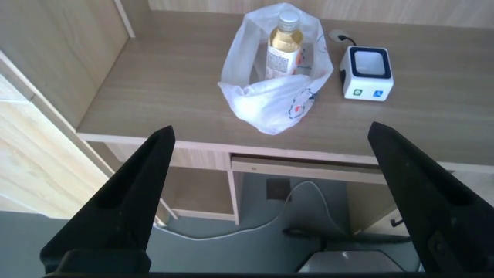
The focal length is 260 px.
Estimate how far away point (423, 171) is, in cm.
9.2
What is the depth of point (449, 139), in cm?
53.9
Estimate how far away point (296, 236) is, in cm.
111.2
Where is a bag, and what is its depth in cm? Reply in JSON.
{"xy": [272, 103], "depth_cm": 47.2}
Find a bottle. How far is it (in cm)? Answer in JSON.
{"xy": [283, 59], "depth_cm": 51.0}
